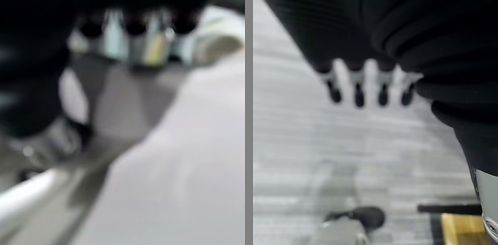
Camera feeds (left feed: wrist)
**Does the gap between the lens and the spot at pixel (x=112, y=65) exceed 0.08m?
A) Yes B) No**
A)

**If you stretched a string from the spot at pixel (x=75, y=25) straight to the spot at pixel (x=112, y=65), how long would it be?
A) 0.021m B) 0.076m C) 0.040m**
B)

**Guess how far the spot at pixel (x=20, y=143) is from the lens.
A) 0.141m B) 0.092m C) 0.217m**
B)

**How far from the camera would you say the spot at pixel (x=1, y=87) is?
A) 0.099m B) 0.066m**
B)

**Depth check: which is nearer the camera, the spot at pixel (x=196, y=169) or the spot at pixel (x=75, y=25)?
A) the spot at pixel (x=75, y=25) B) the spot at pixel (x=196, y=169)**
A)

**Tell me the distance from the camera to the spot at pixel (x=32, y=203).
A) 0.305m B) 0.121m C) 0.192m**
B)

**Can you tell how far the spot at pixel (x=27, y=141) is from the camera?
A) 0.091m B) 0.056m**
A)

